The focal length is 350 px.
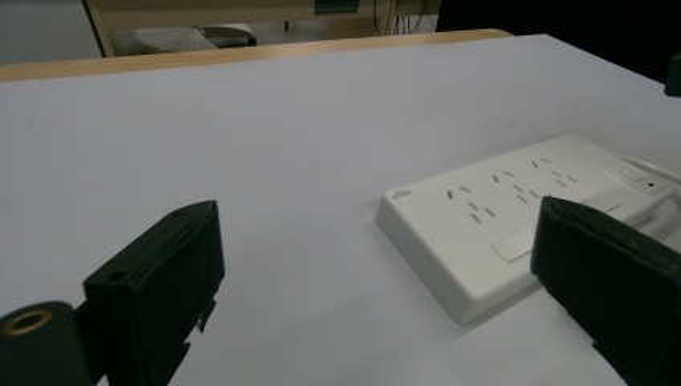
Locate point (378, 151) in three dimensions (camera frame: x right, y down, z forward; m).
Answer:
(0.032, -0.035, 0.296)

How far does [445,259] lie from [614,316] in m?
0.118

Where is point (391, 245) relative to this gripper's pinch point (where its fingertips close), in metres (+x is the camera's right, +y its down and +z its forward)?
(0.022, 0.025, 0.108)

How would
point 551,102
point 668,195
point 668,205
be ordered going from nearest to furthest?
1. point 668,195
2. point 668,205
3. point 551,102

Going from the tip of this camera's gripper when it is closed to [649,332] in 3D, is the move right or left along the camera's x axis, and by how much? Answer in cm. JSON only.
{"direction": "right", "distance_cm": 4.7}

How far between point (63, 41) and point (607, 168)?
141.7 centimetres

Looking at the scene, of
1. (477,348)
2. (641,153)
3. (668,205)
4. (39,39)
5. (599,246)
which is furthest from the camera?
(39,39)

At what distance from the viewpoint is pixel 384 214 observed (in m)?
0.223

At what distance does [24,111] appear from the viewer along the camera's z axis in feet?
0.925

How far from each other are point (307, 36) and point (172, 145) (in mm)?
1947

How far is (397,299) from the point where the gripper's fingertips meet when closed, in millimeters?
97

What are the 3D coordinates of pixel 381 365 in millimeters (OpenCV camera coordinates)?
(19, 82, 165)

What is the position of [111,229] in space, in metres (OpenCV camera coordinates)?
(-0.137, 0.021, 0.207)

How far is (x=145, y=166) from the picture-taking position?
0.825 feet

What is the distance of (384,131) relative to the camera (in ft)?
1.053

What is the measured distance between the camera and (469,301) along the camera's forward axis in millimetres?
174

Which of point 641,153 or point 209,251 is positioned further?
point 641,153

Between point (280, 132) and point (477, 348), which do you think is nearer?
point (477, 348)

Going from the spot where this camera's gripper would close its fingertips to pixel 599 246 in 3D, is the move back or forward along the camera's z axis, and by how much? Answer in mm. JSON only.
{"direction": "back", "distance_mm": 42}

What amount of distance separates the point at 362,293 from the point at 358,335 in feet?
0.080

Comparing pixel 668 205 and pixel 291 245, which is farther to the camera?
pixel 668 205

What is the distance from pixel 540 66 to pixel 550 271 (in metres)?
0.513

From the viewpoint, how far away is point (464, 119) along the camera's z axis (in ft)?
1.163

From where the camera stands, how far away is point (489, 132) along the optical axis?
13.37 inches

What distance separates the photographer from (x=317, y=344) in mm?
169

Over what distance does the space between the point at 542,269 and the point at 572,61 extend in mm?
575

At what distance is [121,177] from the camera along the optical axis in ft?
0.786
